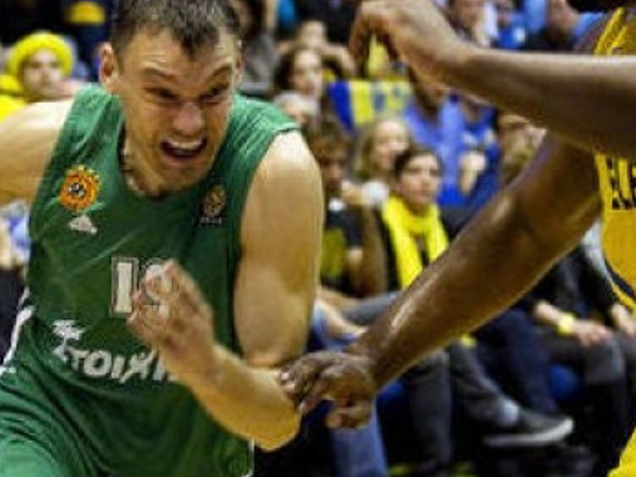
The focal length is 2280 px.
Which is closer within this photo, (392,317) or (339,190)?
(392,317)

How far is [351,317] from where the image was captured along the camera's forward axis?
839 cm

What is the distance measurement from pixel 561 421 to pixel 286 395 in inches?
209

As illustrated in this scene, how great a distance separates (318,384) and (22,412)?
2.27 ft

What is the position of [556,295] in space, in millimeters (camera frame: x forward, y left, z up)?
(9407, -987, -234)

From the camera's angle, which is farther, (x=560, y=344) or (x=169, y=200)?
(x=560, y=344)

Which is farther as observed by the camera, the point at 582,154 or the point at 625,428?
the point at 625,428

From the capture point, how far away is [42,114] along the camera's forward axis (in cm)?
427

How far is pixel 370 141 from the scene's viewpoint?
9166 millimetres

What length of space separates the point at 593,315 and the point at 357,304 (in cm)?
146

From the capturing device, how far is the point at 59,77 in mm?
8880

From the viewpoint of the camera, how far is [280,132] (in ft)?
13.5

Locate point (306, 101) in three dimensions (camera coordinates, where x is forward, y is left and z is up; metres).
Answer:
(8.89, 0.05, 0.54)

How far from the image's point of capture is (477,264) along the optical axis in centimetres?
387

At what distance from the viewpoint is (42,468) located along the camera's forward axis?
3.99 meters

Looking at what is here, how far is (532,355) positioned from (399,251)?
0.74 metres

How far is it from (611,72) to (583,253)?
6.57 meters

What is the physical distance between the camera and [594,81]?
9.73 feet

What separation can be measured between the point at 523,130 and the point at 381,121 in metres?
0.79

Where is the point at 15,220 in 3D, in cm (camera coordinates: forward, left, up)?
(827, 110, 7)

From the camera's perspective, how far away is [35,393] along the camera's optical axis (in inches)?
164
